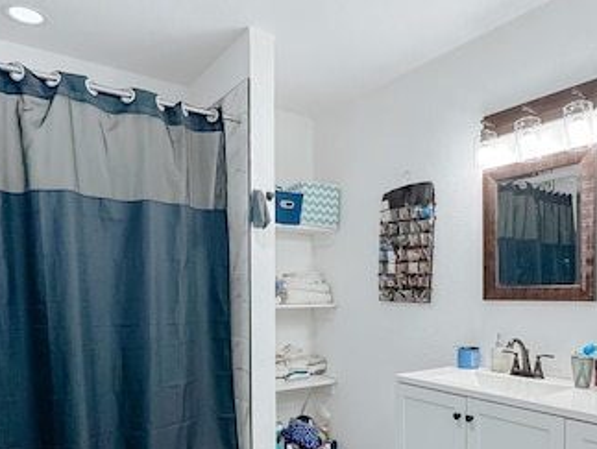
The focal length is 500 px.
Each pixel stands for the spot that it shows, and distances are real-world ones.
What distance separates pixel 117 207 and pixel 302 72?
1.34 metres

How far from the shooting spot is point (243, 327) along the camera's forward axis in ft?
7.88

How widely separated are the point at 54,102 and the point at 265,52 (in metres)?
0.96

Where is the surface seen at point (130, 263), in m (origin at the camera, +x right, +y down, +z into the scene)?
(-0.72, 0.19, 2.22)

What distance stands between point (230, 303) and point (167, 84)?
1454mm

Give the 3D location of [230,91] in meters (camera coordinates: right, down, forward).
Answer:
(-0.33, -0.64, 2.68)

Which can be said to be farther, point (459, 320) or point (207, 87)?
point (207, 87)

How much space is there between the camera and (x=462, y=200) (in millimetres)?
2489

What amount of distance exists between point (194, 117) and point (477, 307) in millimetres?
1643

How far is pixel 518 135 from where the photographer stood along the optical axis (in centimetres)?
223

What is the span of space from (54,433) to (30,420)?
0.10 metres

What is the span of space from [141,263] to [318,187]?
4.55ft

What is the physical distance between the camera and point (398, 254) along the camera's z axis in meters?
2.79

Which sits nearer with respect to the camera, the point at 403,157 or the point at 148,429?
the point at 148,429

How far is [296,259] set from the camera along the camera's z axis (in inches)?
137

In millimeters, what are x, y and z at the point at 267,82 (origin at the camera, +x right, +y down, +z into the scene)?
(-135, -648, 2543)

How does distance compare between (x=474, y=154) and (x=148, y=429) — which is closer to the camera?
(x=148, y=429)

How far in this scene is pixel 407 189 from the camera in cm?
279

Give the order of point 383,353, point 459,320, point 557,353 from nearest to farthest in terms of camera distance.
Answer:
point 557,353 → point 459,320 → point 383,353

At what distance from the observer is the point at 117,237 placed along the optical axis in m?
2.21

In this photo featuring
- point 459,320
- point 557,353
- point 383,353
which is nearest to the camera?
point 557,353

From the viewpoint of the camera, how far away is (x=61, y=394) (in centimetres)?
193

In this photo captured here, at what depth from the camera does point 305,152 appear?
3.63 meters
